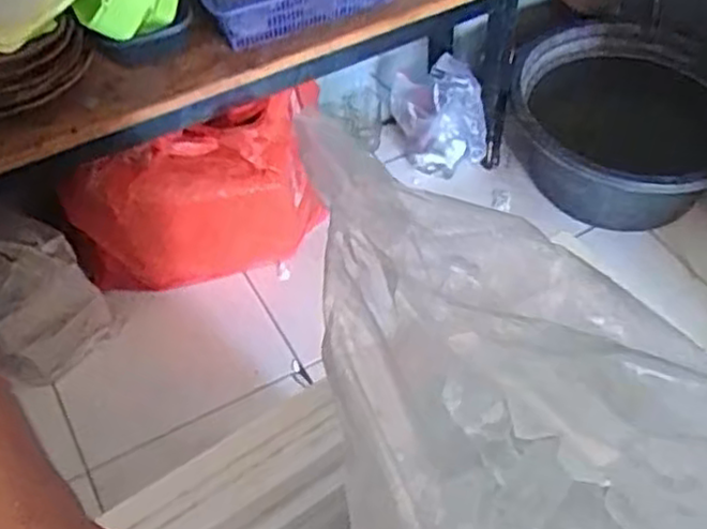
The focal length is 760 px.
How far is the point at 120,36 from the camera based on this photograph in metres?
1.18

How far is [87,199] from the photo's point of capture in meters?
1.31

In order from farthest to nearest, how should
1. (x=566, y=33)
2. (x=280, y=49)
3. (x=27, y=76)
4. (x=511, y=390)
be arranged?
(x=566, y=33) → (x=280, y=49) → (x=27, y=76) → (x=511, y=390)

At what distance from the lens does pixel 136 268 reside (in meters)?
1.42

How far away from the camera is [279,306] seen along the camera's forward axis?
1.56m

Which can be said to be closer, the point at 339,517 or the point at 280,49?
the point at 339,517

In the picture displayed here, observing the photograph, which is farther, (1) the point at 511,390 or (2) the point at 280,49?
(2) the point at 280,49

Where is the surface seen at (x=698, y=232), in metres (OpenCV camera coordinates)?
(0.731, -0.067, 1.564)

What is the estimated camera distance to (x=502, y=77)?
160.1 centimetres

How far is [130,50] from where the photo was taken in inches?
46.56

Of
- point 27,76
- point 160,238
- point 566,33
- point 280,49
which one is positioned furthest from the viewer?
point 566,33

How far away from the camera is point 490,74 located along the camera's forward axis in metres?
1.62

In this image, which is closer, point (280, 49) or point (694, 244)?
point (280, 49)

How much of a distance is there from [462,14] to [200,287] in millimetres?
735

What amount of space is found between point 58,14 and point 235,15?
0.25 m

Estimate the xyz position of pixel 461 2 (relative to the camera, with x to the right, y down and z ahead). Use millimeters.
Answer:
(186, -447, 1320)

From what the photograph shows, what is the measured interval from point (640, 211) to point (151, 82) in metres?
0.94

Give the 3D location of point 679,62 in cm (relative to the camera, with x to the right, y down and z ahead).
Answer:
(74.5, -46.1, 170.7)

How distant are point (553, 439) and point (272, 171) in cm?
97.0

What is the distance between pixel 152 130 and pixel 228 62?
0.16 meters

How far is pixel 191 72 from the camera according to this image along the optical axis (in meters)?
1.20

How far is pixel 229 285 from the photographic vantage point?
158.7 cm

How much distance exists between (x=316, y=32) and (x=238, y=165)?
0.25 metres
